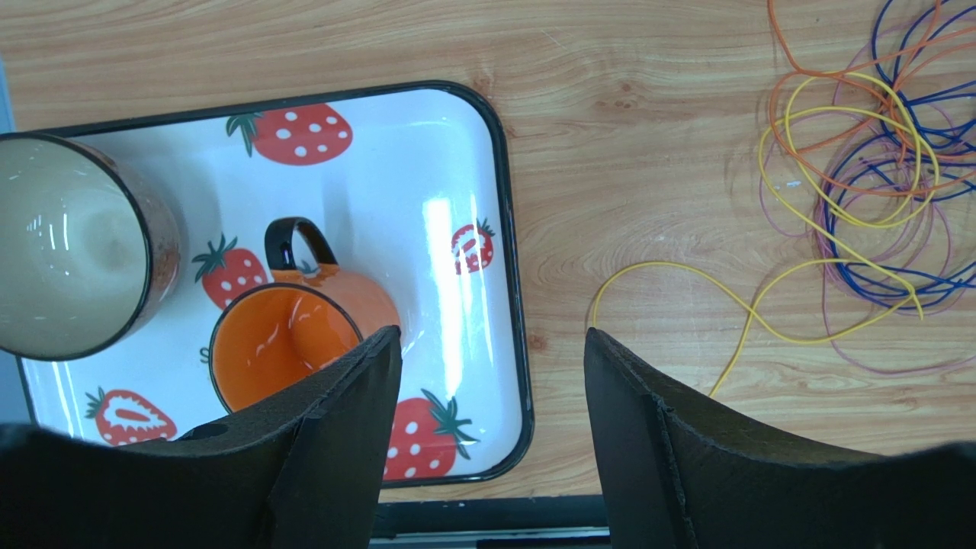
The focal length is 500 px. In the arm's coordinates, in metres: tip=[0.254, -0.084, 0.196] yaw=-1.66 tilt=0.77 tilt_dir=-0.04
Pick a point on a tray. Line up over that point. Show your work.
Tray: at (401, 191)
Going straight down, the gripper lands at: (507, 280)
Gap right in the image ≈ -0.070 m
Gap up in the image ≈ 0.058 m
Image right, in the arm's axes = (cos(yaw), sin(yaw)) = (cos(-1.66), sin(-1.66)) = (-0.089, -0.996)
Image up, in the arm's axes = (-sin(yaw), cos(yaw)) = (0.996, -0.089)
Move = gap right × image right + gap up × image up = -0.070 × (-0.089, -0.996) + 0.058 × (0.996, -0.089) = (0.064, 0.065) m
New position = tip + move = (0.254, -0.084) + (0.064, 0.065) = (0.318, -0.019) m
Length of the move = √(0.064² + 0.065²) = 0.091 m
Lined up already (within 0.02 m)? 0.091 ≥ 0.02, so no
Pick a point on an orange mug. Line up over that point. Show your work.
Orange mug: at (293, 322)
Going straight down, the gripper lands at: (507, 280)
Gap right in the image ≈ -0.145 m
Gap up in the image ≈ -0.031 m
Image right, in the arm's axes = (cos(yaw), sin(yaw)) = (cos(-1.66), sin(-1.66)) = (-0.089, -0.996)
Image up, in the arm's axes = (-sin(yaw), cos(yaw)) = (0.996, -0.089)
Move = gap right × image right + gap up × image up = -0.145 × (-0.089, -0.996) + (-0.031) × (0.996, -0.089) = (-0.018, 0.147) m
New position = tip + move = (0.254, -0.084) + (-0.018, 0.147) = (0.236, 0.063) m
Length of the move = √((-0.018)² + 0.147²) = 0.148 m
Lined up already (within 0.02 m)? 0.148 ≥ 0.02, so no
